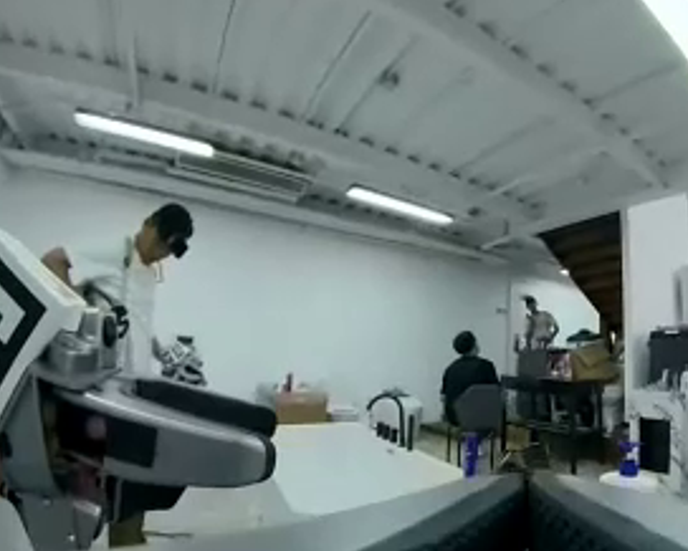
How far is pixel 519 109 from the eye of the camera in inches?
106.13

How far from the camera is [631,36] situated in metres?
1.645

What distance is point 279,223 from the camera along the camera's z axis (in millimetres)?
5272

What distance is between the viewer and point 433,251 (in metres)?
5.765

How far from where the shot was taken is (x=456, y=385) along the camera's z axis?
3.598 metres

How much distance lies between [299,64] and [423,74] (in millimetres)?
923

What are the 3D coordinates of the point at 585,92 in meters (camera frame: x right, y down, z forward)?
(1.628, -1.402, 2.259)

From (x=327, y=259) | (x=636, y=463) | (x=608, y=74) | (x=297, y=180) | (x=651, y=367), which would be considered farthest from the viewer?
(x=327, y=259)

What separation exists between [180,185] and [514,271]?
4545 millimetres

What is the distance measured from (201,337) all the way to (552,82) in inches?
178.79

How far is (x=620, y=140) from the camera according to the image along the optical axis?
97.66 inches

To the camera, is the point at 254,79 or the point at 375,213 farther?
the point at 375,213

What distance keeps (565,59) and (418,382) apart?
179.51 inches

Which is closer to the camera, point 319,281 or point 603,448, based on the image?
point 603,448

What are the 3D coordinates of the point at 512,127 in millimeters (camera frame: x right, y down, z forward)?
(1342, -1305, 2966)

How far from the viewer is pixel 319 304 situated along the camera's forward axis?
5270 mm

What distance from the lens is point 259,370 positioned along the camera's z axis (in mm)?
4966

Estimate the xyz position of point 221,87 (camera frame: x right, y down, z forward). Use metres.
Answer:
(-1.110, -1.531, 3.301)

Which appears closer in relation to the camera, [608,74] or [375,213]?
[608,74]

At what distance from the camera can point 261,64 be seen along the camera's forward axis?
291.7 centimetres

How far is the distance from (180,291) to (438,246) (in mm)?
3336

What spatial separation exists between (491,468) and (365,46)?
3840 millimetres

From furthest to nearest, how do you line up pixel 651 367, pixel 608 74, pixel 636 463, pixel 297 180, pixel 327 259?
1. pixel 327 259
2. pixel 297 180
3. pixel 651 367
4. pixel 608 74
5. pixel 636 463
